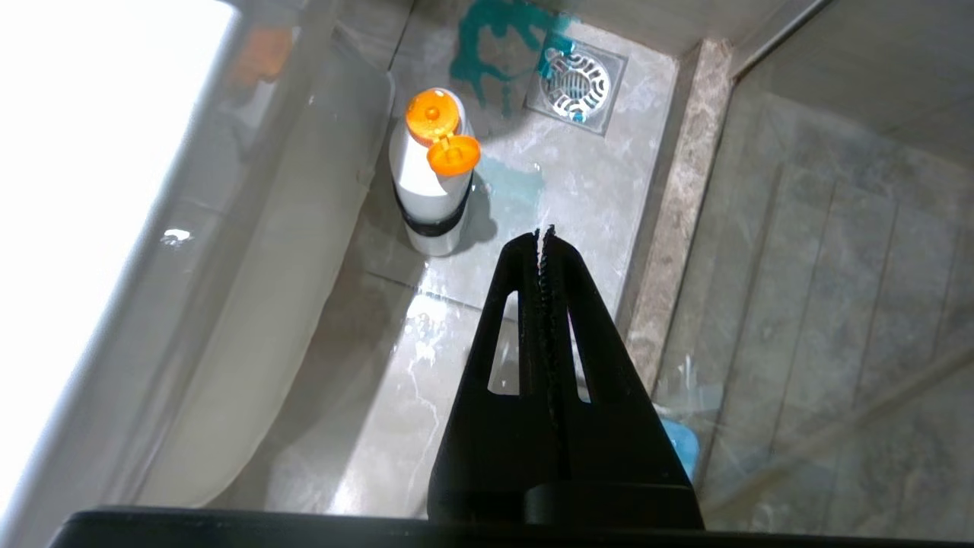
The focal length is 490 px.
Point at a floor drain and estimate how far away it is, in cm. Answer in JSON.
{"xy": [577, 87], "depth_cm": 58.7}
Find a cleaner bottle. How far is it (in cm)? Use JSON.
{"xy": [429, 187], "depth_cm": 31.7}
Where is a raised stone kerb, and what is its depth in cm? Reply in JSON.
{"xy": [673, 206], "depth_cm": 52.7}
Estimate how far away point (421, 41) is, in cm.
57.4
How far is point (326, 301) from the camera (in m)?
0.525
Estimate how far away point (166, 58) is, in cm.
14.6
